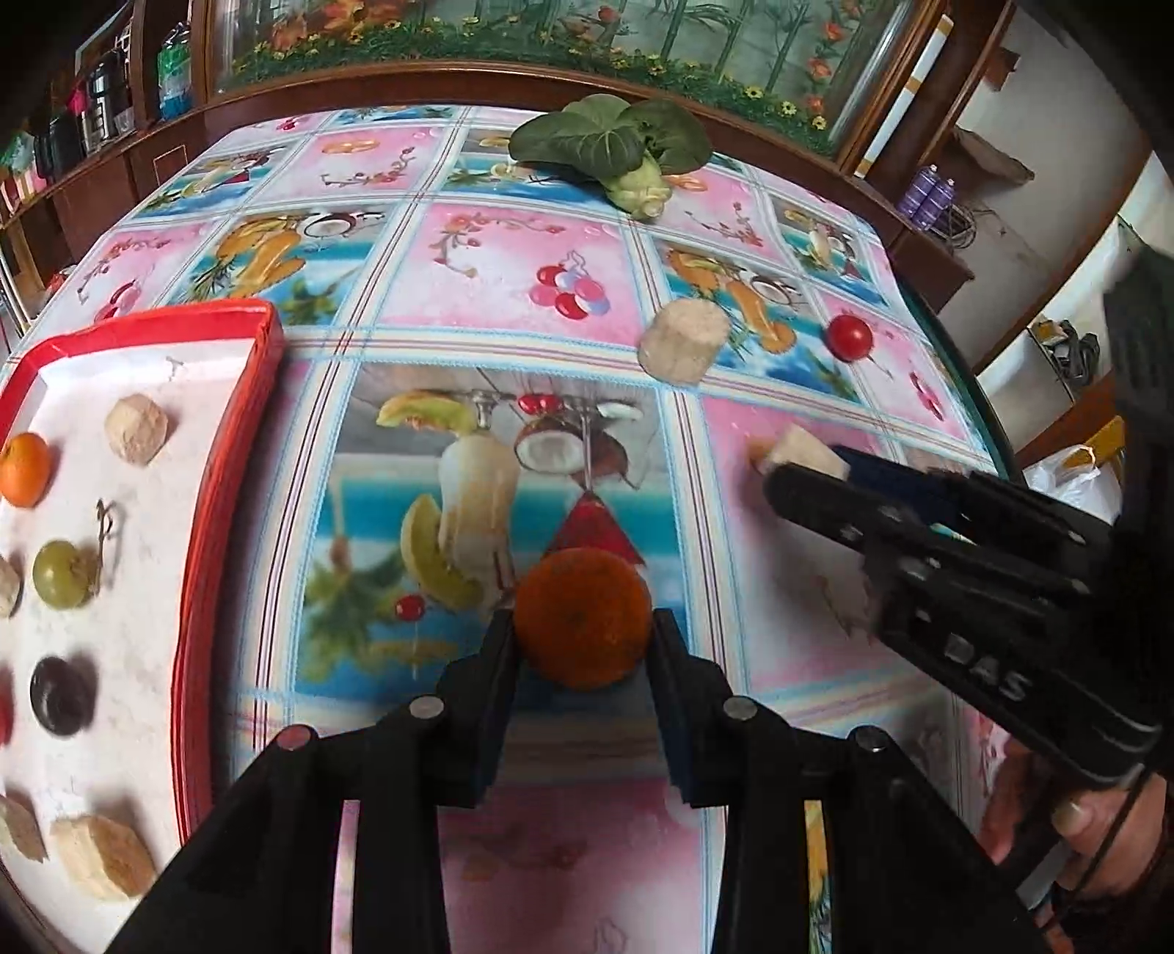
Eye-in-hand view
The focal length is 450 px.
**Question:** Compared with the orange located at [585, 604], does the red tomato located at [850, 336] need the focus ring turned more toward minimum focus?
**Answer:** no

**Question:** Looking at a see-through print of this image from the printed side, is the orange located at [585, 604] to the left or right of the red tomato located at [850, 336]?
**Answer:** left

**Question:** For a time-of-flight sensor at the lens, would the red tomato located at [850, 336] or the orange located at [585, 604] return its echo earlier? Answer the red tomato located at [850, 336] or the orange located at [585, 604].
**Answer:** the orange

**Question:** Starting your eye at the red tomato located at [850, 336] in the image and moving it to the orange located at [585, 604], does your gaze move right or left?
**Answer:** left

